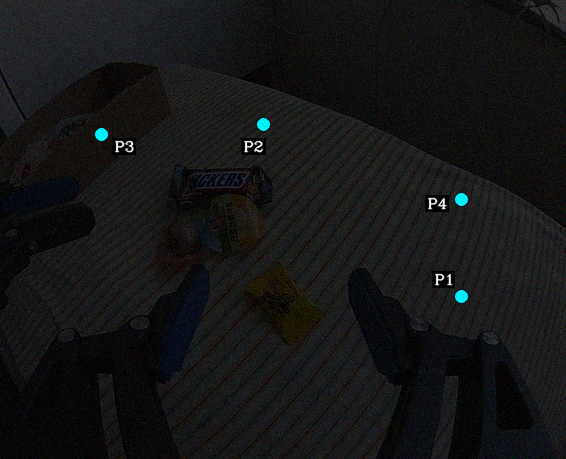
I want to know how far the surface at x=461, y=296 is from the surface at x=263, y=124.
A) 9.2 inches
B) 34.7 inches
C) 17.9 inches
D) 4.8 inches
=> A) 9.2 inches
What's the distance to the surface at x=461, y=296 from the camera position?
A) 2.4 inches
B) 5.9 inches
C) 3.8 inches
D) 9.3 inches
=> B) 5.9 inches
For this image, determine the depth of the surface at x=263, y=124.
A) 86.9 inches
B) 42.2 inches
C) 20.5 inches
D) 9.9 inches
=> D) 9.9 inches
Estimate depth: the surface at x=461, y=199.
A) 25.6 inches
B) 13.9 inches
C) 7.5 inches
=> C) 7.5 inches
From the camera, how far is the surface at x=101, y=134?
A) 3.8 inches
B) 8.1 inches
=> B) 8.1 inches
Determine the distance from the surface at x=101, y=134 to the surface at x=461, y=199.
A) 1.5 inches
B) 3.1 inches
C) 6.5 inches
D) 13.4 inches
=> D) 13.4 inches
